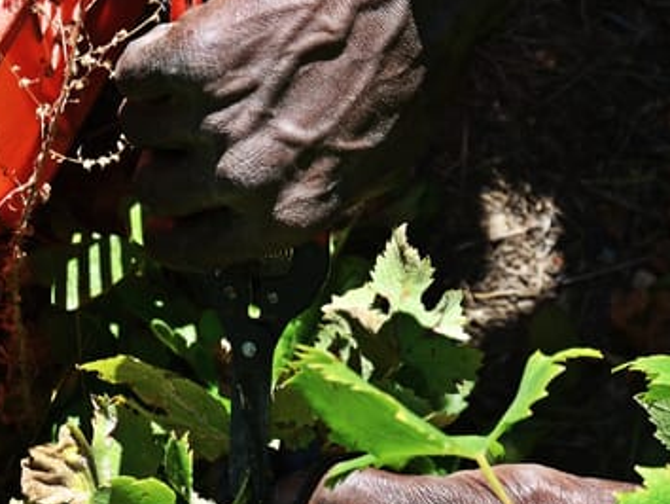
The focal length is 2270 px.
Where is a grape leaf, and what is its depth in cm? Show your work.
Location: (404, 334)
Endpoints: (368, 281), (458, 414)
Size in pixels = √((458 - 368)² + (414 - 281)²) = 161 px
Actual size ≈ 6.0 cm
Depth = focal length × actual size / size in pixels = 2270 × 6.0 / 161 = 84.6 cm
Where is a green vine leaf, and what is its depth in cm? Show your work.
Location: (398, 421)
Endpoints: (318, 414), (595, 357)
Size in pixels = √((595 - 318)² + (414 - 357)²) = 283 px
Actual size ≈ 8.0 cm
Depth = focal length × actual size / size in pixels = 2270 × 8.0 / 283 = 64.2 cm
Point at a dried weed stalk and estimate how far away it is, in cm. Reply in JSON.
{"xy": [74, 80], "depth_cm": 79.3}
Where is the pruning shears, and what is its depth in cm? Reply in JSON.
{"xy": [252, 311], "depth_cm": 79.5}
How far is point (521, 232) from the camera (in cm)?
98.0
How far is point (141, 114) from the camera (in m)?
0.763
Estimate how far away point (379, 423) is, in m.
0.641
